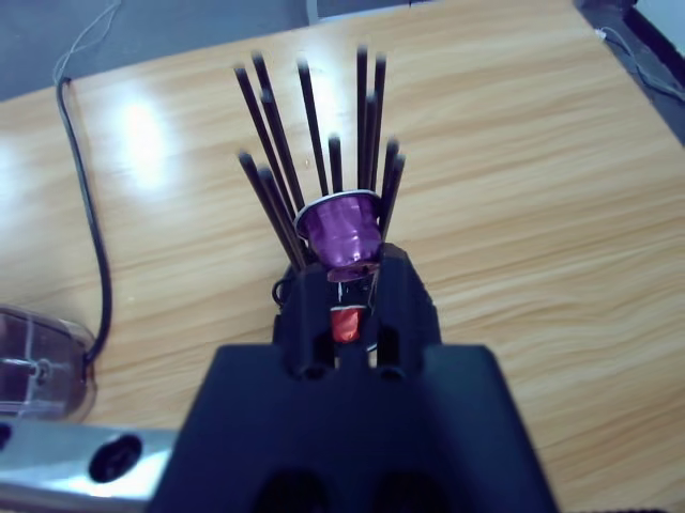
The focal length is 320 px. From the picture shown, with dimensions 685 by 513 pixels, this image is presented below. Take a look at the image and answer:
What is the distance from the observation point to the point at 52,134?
0.35 metres

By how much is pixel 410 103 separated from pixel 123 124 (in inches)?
12.66

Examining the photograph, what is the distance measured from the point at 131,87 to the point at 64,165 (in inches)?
4.71

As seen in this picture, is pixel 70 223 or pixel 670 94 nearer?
pixel 70 223

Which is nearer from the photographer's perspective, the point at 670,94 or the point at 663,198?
the point at 663,198

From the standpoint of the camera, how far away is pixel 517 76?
366mm

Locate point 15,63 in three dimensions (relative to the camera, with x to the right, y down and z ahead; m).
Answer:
(-1.714, -1.062, 1.504)

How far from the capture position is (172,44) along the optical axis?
1.50 meters

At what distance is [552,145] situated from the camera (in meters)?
0.33

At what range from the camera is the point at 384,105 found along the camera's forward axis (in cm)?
35.4

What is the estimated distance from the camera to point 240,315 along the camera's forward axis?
0.28 m

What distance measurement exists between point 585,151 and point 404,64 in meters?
0.22

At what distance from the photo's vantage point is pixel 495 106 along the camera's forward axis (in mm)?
351

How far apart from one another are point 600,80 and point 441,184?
9.73 inches

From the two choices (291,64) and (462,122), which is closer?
(462,122)

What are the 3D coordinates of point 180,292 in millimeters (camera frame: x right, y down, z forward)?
(-154, 19, 285)

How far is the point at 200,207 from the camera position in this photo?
0.31m
